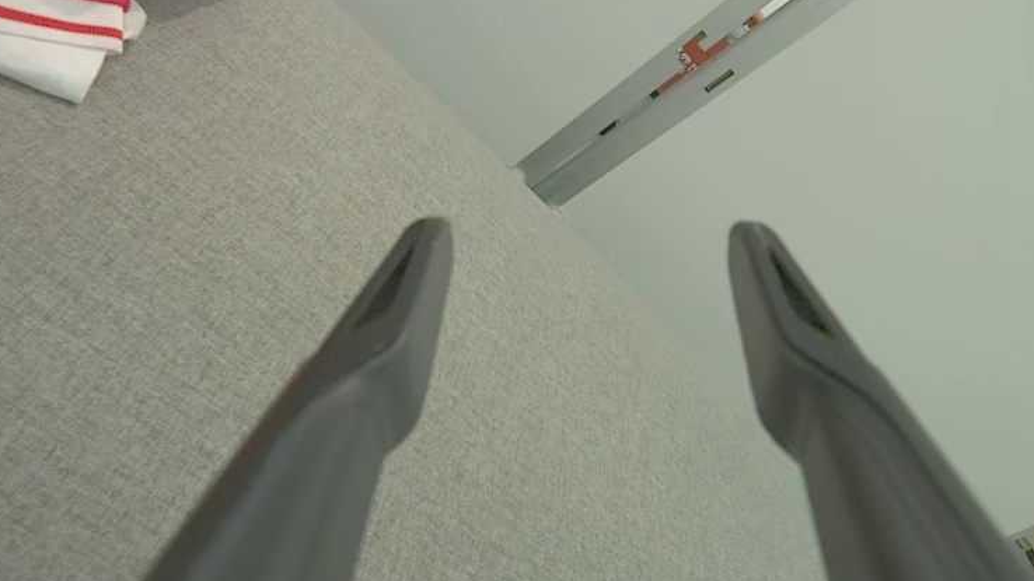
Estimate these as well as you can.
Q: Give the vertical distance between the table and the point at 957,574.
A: 17.9 cm
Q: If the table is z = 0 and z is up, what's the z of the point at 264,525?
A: 13.1 cm
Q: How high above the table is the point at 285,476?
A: 13.1 cm
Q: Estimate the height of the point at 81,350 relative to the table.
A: 0.0 cm
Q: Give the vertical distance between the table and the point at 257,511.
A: 13.1 cm
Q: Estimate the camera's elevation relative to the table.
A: 19.1 cm
